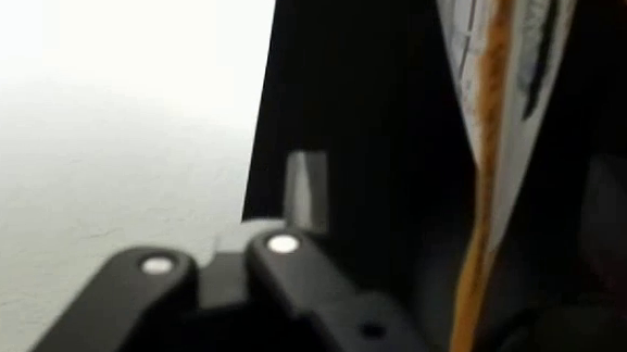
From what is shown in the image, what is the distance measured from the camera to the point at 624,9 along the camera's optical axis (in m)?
0.310

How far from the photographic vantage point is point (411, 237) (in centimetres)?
36.6

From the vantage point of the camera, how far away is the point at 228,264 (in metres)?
0.129

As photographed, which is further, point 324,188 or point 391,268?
point 391,268

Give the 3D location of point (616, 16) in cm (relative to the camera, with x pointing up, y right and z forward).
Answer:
(6.3, 12.0, 31.2)

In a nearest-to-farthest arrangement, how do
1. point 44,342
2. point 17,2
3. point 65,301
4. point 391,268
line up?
1. point 44,342
2. point 391,268
3. point 65,301
4. point 17,2

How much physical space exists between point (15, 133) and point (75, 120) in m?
0.050

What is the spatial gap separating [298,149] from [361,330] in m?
0.251

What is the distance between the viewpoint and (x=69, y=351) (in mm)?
99

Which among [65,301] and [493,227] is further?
[65,301]

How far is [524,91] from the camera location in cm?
15.5

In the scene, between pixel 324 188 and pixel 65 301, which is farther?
pixel 65 301

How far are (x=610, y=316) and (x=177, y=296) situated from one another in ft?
0.623

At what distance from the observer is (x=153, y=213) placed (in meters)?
0.551

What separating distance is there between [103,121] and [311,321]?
1.872ft

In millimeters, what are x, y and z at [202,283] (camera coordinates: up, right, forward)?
(-16, -17, 123)

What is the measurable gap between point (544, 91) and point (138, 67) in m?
0.599

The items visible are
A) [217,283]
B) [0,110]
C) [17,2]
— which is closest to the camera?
[217,283]

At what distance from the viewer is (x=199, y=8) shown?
0.876 metres

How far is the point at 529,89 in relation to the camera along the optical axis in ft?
0.520

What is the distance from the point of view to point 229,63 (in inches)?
30.37

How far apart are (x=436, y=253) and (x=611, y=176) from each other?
0.700 feet

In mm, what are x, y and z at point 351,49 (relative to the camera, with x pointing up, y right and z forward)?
(52, 15, 320)
